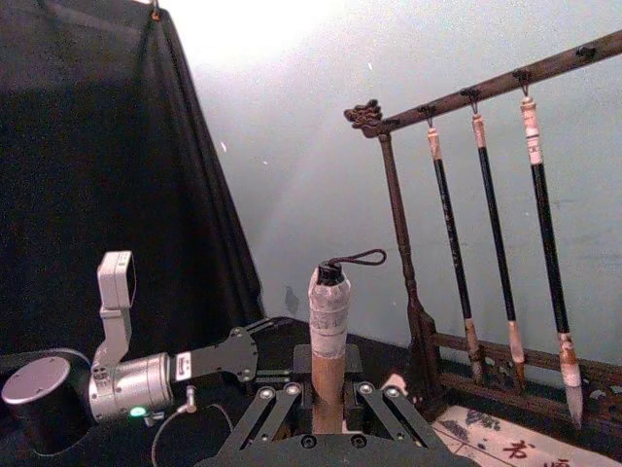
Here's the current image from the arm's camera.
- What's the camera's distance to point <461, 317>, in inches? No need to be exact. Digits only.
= 21
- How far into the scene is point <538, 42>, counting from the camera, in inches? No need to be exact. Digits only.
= 15
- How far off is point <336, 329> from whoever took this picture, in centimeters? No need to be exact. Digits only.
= 12
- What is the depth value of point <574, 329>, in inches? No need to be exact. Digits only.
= 17
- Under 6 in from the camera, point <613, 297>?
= No.
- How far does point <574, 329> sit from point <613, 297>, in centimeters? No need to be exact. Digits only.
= 6
